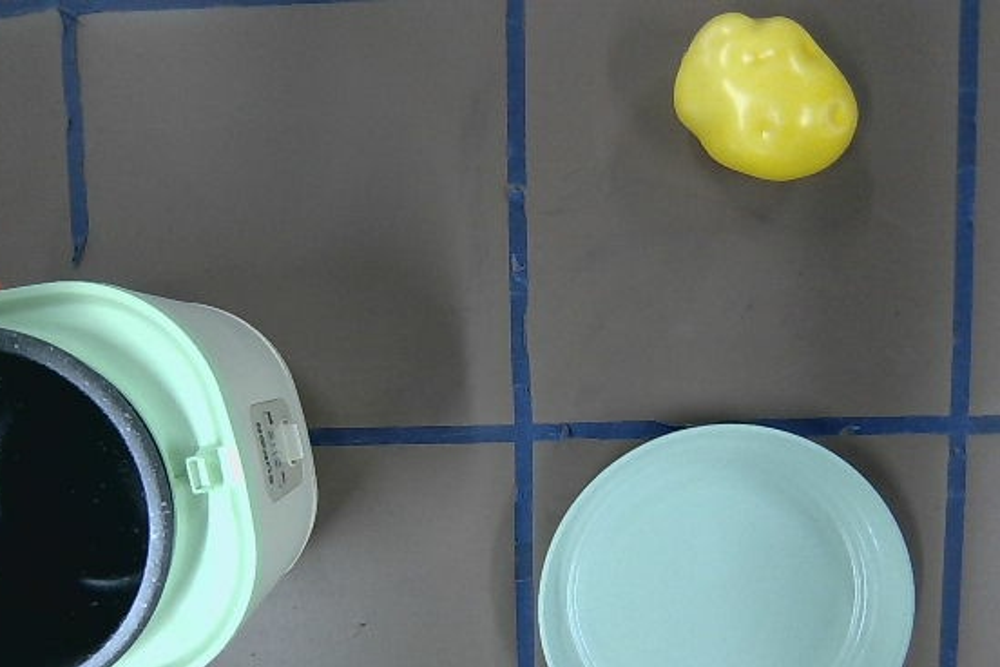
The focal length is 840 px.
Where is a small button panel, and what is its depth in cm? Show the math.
Location: (274, 454)
Opposite edges: (273, 399), (293, 491)
Size in pixels = √((293 − 273)² + (491 − 399)²) = 94 px
Physical size ≈ 4.4 cm
Depth = focal length × physical size / size in pixels = 840 × 4.4 / 94 = 39.3 cm
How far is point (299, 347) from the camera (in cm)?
47.2
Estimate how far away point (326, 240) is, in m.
0.464
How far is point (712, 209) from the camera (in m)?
0.454
